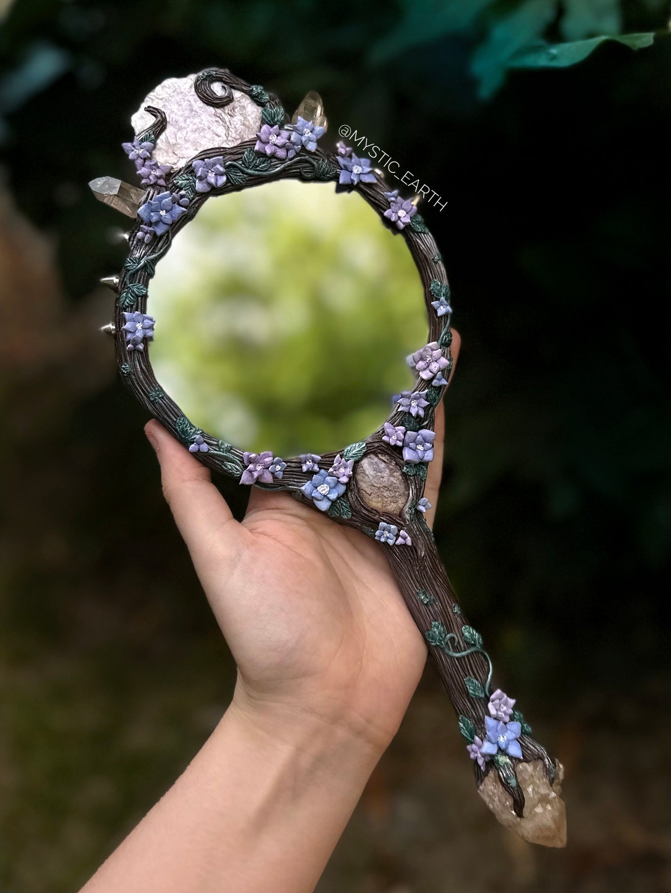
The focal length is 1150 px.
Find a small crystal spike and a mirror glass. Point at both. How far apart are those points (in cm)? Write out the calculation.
Small crystal spike: at (118, 195), depth ≈ 40.5 cm
Mirror glass: at (287, 319), depth ≈ 43.1 cm
Difference in the image plane ≈ 7.1 cm
Depth difference = 43.1 - 40.5 = 2.6 cm
Straight-line distance = √(difference in the image plane² + depth difference²) = √(7.1² + 2.6²) = 7.6 cm
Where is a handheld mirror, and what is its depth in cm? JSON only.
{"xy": [348, 322], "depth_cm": 43.7}
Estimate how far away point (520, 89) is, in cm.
46.1
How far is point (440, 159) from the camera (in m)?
0.479
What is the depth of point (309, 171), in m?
0.421
